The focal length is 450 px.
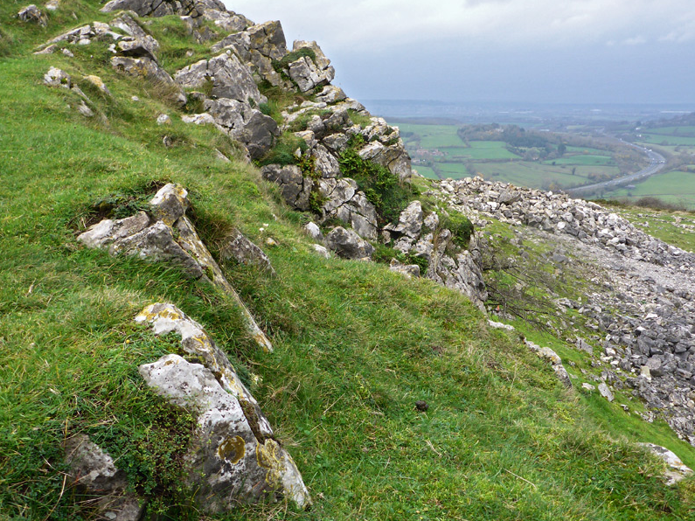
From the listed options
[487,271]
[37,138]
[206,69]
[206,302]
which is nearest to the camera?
[206,302]

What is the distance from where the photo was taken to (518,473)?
7177mm

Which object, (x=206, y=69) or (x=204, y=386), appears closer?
(x=204, y=386)

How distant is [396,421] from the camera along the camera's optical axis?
777cm

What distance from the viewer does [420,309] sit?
1224 cm

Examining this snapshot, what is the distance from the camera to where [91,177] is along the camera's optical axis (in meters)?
9.93

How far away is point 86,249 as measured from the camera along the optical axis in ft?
24.8

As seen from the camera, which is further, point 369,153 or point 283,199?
point 369,153

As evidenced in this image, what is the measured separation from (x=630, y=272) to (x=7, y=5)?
4826 cm

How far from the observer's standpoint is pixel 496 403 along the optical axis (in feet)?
30.3

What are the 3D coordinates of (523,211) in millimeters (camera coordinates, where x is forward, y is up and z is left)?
(49214, 5450, -19291)

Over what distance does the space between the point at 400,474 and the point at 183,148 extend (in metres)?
16.5

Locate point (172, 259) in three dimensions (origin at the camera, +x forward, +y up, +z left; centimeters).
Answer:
(754, 3, 288)

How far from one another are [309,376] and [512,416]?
4236 millimetres

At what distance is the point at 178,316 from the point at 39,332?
61.4 inches

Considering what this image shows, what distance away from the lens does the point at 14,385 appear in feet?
15.6

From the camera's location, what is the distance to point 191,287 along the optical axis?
7.38 m

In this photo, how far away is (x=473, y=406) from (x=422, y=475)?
2.70 metres

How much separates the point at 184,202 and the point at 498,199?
158 feet

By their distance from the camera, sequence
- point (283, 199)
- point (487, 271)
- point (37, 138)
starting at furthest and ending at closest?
point (487, 271) → point (283, 199) → point (37, 138)

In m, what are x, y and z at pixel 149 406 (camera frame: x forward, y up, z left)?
(4.80, -1.53, 2.07)

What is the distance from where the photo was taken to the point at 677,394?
909 inches

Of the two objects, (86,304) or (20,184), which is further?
(20,184)
